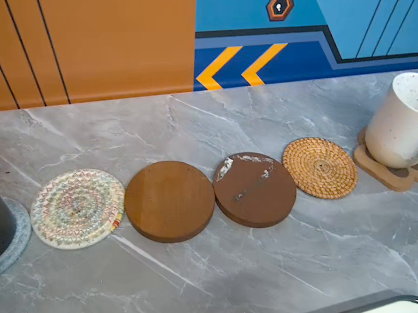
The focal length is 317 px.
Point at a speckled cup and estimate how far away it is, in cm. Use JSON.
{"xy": [412, 122], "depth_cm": 39.3}
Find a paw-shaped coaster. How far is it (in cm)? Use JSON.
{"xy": [386, 174], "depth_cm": 45.3}
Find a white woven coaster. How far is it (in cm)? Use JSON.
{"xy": [78, 209], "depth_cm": 36.8}
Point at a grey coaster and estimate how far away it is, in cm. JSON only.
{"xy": [20, 231], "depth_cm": 34.6}
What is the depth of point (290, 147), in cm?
46.5
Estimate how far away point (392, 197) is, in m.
0.44
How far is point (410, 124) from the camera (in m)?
0.40
